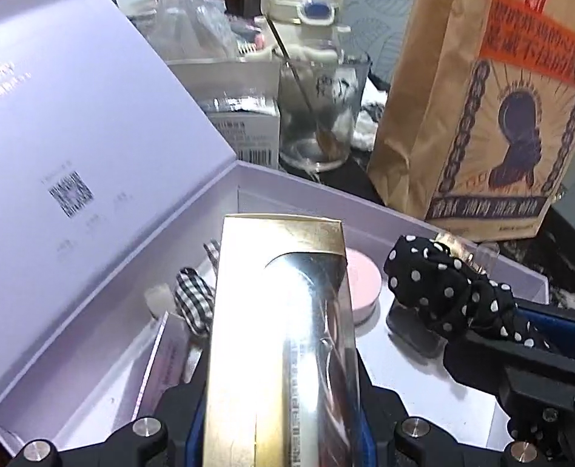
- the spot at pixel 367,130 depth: 399 mm
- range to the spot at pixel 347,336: 92 mm
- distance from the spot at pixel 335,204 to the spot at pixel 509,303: 151 mm
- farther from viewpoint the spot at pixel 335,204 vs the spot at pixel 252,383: the spot at pixel 335,204
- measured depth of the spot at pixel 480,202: 259 mm
